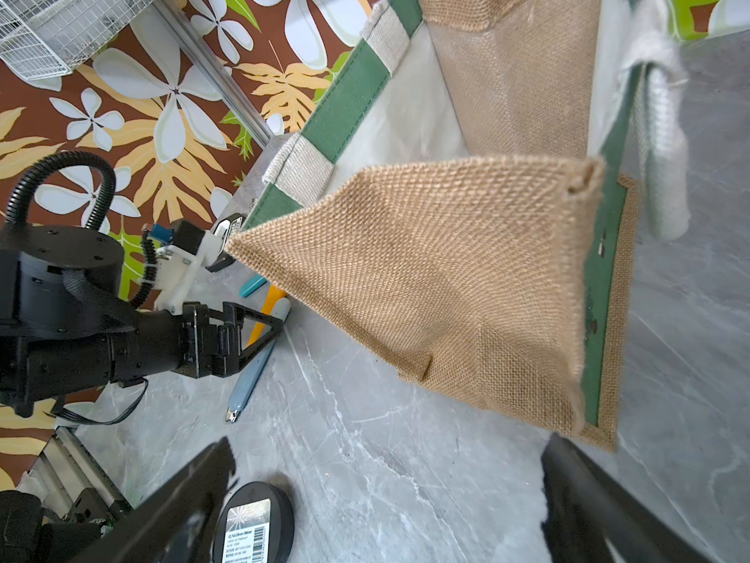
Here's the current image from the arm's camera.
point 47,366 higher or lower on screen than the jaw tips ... higher
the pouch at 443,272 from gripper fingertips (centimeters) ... 11
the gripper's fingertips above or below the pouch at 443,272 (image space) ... below
